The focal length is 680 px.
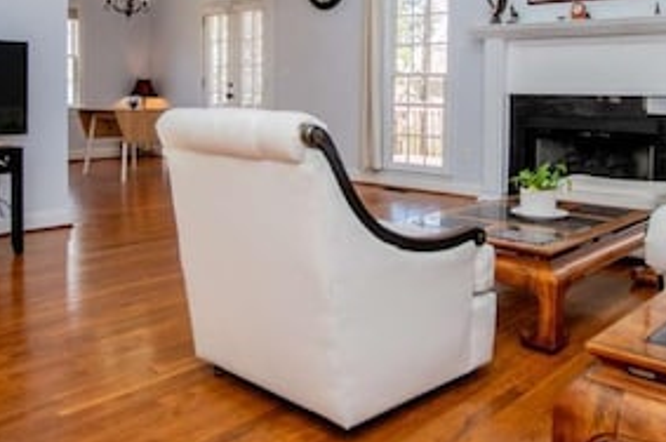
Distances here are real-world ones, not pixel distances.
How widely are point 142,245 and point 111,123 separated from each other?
413 cm

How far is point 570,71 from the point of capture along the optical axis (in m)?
5.42

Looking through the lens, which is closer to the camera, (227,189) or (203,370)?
(227,189)

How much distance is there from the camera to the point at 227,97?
27.7 feet

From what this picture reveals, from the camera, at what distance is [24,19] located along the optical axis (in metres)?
4.29

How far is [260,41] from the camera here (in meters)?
7.91

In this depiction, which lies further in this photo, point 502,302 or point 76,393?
point 502,302

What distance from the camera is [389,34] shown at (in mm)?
6637

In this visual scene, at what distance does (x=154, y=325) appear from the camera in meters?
2.90

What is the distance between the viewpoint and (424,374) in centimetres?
220

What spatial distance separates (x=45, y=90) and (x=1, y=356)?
2449mm

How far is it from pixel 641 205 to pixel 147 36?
7.29m

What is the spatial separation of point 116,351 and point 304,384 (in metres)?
0.92

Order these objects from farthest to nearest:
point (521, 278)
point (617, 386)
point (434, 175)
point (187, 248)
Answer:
1. point (434, 175)
2. point (521, 278)
3. point (187, 248)
4. point (617, 386)

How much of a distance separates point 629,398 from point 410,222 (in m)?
1.80

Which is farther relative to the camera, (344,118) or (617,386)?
(344,118)

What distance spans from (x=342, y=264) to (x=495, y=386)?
2.82 ft

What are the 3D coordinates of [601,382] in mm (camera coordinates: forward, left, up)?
(1227, -458, -268)

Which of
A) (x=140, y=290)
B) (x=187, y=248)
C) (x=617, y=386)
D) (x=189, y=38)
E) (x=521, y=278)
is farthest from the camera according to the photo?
(x=189, y=38)

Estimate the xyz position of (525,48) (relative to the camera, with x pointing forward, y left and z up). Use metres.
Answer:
(5.63, -1.63, 1.47)

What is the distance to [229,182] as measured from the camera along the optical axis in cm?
198

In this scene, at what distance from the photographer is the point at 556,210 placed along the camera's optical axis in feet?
10.8

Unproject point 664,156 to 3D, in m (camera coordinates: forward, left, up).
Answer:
(5.06, -2.45, 0.50)
